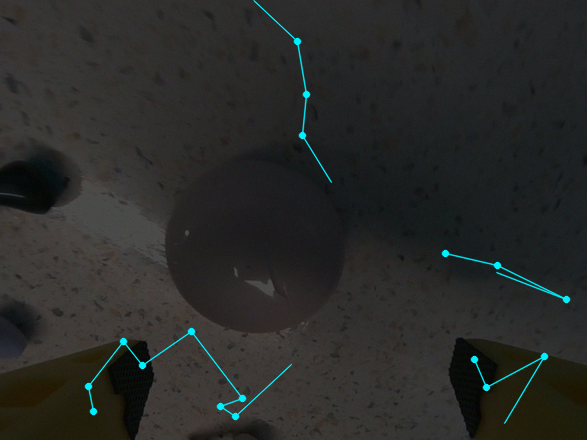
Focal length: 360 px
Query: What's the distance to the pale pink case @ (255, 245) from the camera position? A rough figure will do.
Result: 0.10m, roughly.
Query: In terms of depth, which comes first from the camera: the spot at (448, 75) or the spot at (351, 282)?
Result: Going with the spot at (448, 75).
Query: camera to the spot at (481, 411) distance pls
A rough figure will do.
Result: The spot at (481, 411) sits about 0.08m away.
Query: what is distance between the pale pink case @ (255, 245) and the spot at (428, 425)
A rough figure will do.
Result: The distance is about 0.10m.
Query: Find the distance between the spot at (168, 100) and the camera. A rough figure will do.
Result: Approximately 0.10m.
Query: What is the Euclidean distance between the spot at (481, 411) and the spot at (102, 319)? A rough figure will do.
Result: Just about 0.12m.
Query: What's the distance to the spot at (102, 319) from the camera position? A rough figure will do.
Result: Somewhere near 0.12m.
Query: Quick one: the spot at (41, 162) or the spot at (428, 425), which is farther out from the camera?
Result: The spot at (428, 425) is farther.
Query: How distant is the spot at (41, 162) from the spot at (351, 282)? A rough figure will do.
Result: They're about 0.10m apart.
